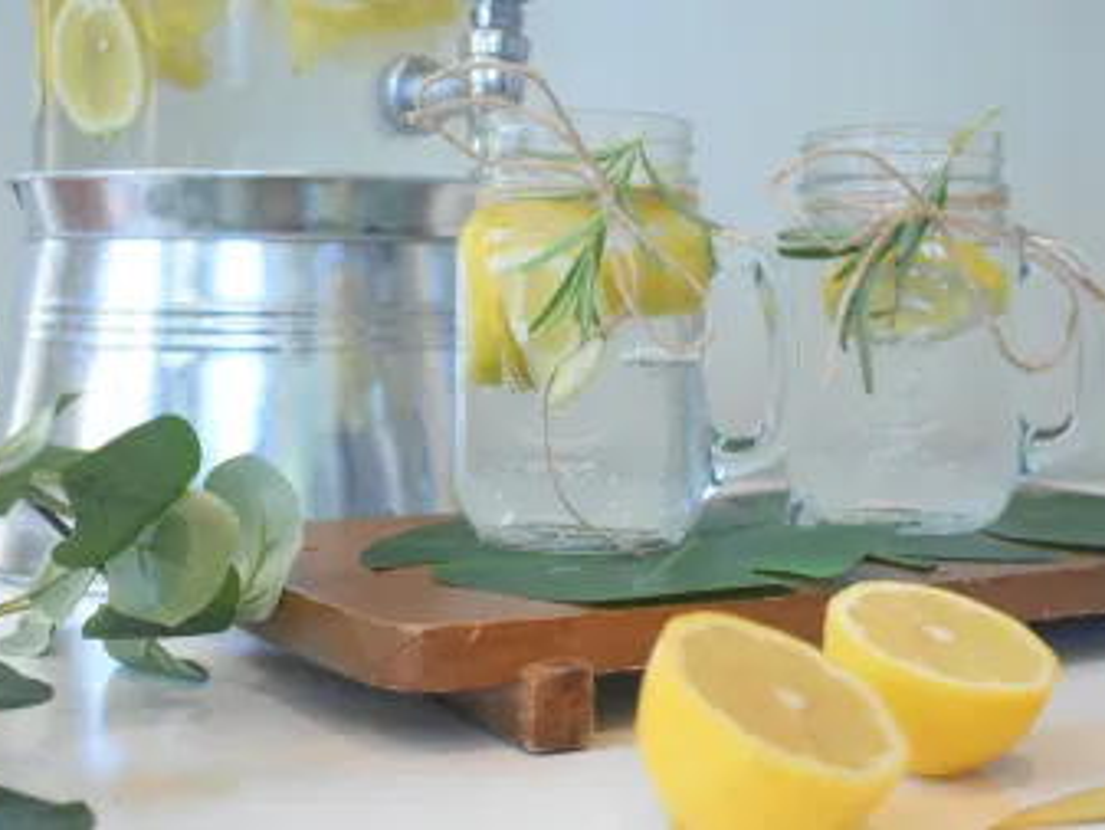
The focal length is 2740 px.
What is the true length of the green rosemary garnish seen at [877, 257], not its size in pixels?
8.7 cm
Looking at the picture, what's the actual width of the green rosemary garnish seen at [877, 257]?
4.3 cm
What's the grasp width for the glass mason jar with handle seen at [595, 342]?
10.1 cm
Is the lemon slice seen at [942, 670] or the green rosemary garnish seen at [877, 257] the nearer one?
the lemon slice
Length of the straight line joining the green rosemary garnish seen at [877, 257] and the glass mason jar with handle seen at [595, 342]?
10.5 cm
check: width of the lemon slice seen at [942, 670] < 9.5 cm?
yes
